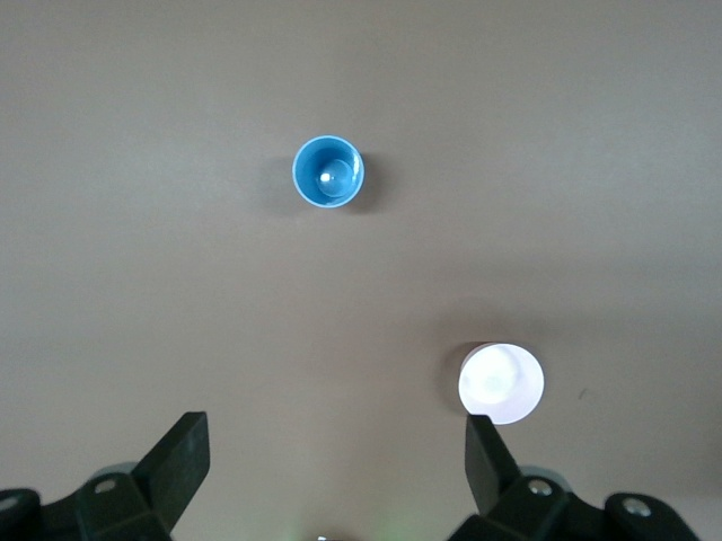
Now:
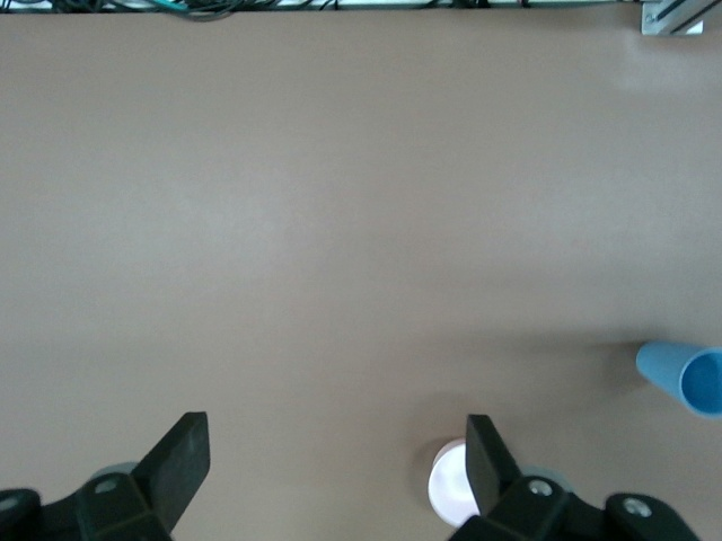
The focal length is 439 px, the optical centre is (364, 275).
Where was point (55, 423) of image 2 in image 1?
[93, 328]
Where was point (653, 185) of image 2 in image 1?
[691, 87]
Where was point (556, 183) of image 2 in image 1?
[592, 86]
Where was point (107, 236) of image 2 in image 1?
[138, 140]
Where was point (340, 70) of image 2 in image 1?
out of view
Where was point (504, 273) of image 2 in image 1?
[536, 178]
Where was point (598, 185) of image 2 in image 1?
[634, 88]
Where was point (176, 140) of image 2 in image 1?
[205, 39]
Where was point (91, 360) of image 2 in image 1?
[126, 266]
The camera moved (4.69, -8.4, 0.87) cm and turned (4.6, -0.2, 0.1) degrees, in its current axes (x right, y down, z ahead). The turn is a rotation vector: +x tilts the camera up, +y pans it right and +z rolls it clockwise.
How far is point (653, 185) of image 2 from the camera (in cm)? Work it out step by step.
In image 1: (691, 87)
Lens distortion: small
Corrected for the turn = (691, 87) rotated by (-4.6, 0.2, -0.1) degrees = (683, 126)
Shift in y = 126 - 185 = -59 px
Pixels from centre = 126 - 275 = -149 px
Depth = (focal length · move down - pixels from centre · move ahead) / shift = (439 · (-8.4) - (-149) · 0.87) / (-59) = (-3687.6 - (-129.63)) / (-59) = -3557.97 / (-59) = 60.3 cm
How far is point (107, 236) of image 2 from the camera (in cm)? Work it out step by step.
In image 1: (138, 140)
Lens distortion: small
Corrected for the turn = (138, 140) rotated by (-4.6, 0.2, -0.1) degrees = (144, 178)
Shift in y = 178 - 236 = -58 px
Pixels from centre = 178 - 275 = -97 px
Depth = (focal length · move down - pixels from centre · move ahead) / shift = (439 · (-8.4) - (-97) · 0.87) / (-58) = (-3687.6 - (-84.39)) / (-58) = -3603.21 / (-58) = 62.1 cm
